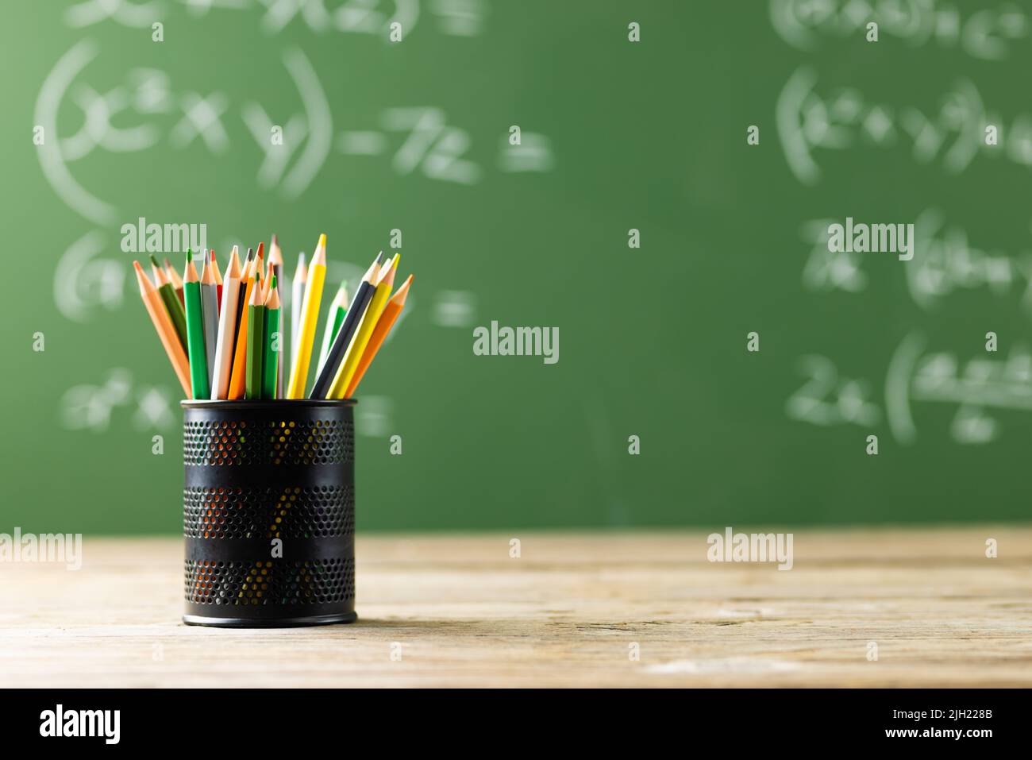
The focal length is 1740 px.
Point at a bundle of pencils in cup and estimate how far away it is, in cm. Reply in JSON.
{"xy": [255, 323], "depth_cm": 75.6}
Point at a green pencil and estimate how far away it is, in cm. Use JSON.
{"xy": [195, 333], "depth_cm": 77.3}
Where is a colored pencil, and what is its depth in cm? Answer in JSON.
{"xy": [279, 281], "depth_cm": 78.2}
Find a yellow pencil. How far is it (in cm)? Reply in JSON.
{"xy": [308, 323], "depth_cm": 78.4}
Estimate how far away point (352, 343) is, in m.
0.784
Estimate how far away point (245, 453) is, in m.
0.758
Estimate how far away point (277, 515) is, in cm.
75.4
